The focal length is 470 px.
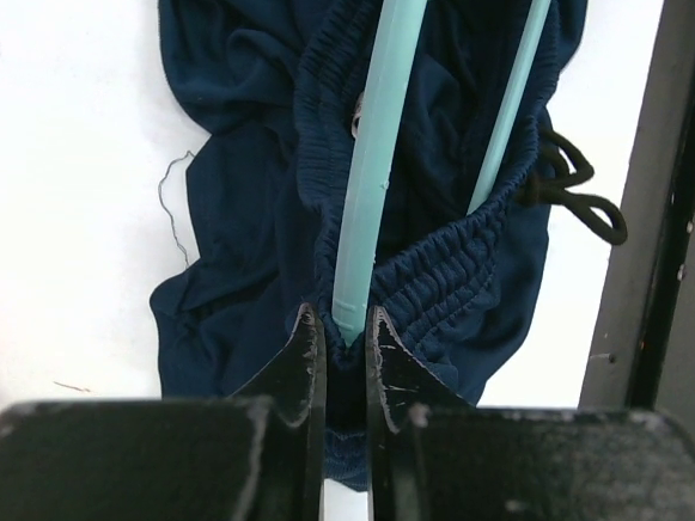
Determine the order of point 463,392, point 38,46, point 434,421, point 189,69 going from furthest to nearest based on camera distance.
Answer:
point 38,46
point 189,69
point 463,392
point 434,421

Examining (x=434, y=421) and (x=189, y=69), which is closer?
(x=434, y=421)

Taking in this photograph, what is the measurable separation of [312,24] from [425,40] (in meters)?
0.066

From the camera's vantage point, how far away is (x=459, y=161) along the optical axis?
252 millimetres

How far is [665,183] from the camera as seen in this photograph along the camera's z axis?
285 mm

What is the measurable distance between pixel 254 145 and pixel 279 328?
0.117 metres

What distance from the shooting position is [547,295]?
28.2 centimetres

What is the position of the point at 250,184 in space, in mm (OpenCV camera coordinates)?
(-62, -48, 300)

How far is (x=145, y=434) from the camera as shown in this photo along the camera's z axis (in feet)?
0.108

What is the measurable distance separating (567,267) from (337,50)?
18.6cm

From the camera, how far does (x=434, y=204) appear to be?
0.254 metres

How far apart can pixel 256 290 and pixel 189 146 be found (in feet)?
0.363

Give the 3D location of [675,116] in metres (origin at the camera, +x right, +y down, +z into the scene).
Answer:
(0.205, -0.090, 0.286)

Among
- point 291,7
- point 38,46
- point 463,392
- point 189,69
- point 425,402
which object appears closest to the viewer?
point 425,402

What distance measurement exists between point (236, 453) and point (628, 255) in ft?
1.014

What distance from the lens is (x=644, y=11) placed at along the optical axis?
291 millimetres

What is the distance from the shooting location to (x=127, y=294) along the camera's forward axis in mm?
309

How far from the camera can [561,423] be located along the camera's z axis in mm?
33

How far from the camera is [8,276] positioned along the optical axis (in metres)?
0.318

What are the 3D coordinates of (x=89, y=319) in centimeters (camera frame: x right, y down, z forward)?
(-17.1, 3.9, 31.0)

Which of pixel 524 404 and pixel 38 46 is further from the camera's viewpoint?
pixel 38 46

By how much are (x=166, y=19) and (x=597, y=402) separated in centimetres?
36.5

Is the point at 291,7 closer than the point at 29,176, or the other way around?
the point at 291,7
